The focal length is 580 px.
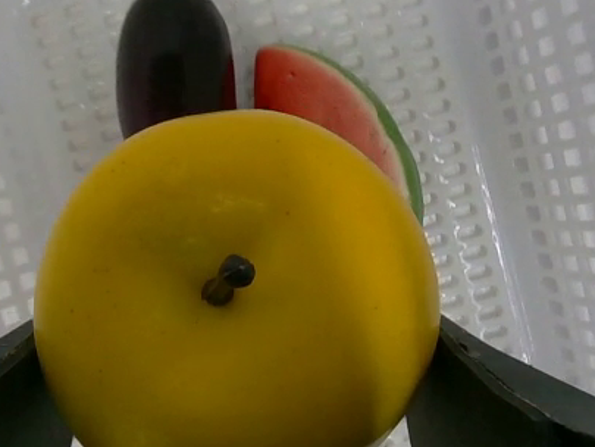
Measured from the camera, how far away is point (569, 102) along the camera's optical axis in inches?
8.40

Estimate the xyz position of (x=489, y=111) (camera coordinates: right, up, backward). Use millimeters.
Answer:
(81, 48, -251)

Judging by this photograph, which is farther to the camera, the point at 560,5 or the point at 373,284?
the point at 560,5

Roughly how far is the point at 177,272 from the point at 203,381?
1.9 cm

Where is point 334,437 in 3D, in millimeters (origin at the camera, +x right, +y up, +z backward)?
(6, -36, -96)

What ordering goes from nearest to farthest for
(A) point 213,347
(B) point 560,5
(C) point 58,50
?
(A) point 213,347 < (B) point 560,5 < (C) point 58,50

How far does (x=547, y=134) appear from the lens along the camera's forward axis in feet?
0.75

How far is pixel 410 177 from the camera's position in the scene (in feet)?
0.76

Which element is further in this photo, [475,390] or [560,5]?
[560,5]

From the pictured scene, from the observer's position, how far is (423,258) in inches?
4.38

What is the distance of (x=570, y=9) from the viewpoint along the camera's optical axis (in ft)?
0.66

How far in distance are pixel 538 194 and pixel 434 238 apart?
0.05 metres

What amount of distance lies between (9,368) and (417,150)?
0.20 metres

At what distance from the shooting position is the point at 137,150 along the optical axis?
10.5 centimetres

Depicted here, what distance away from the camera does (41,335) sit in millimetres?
104

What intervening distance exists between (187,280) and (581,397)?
2.55 inches

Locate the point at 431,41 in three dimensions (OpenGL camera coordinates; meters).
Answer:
(0.058, 0.079, -0.255)

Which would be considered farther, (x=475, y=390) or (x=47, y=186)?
(x=47, y=186)

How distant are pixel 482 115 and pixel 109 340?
204 mm

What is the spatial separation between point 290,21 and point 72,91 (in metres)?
0.10

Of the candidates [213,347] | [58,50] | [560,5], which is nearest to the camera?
[213,347]

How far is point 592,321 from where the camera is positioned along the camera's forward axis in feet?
0.76

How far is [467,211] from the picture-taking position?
261 millimetres
